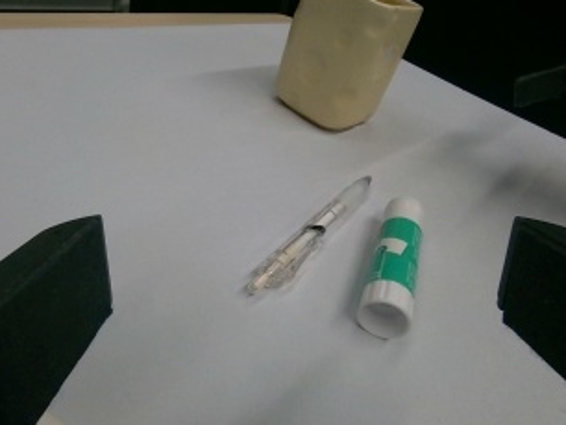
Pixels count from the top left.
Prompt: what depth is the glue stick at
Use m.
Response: 0.190

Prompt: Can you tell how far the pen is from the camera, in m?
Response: 0.203

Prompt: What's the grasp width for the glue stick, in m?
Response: 0.024

